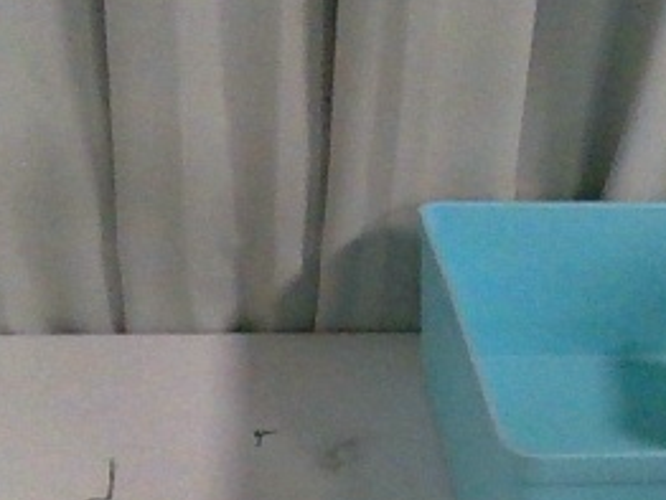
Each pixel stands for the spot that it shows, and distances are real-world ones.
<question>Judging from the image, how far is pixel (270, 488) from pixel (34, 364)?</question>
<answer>18.7 centimetres</answer>
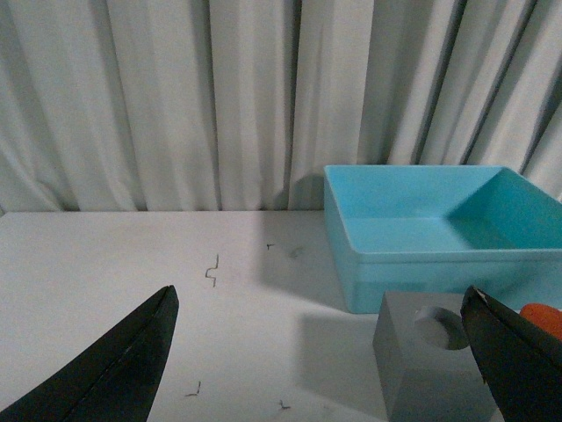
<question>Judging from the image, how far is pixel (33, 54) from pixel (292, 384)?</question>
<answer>53.5 centimetres</answer>
